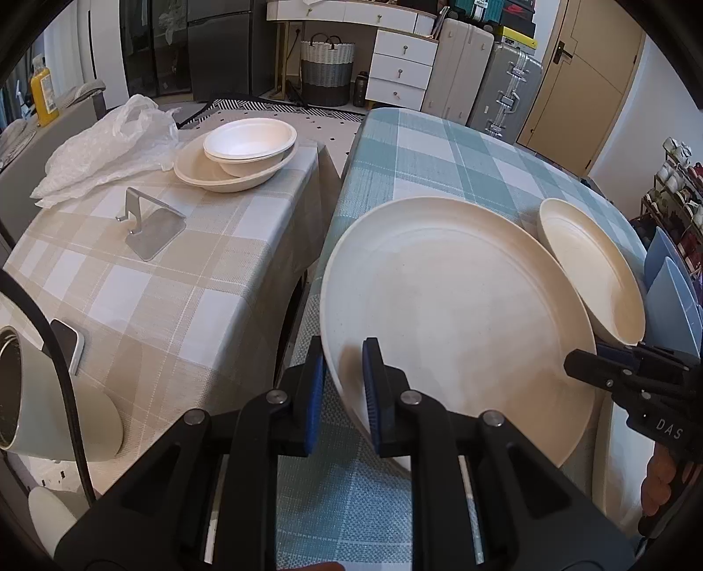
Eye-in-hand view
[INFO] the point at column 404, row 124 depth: 42.3 cm
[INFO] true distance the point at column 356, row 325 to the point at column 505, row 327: 12.3 cm
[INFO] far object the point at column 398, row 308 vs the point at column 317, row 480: The point at column 398, row 308
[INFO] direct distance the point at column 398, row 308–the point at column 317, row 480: 12.7 cm
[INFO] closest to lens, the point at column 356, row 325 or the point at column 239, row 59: The point at column 356, row 325
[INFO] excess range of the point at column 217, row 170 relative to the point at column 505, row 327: 21.2 cm
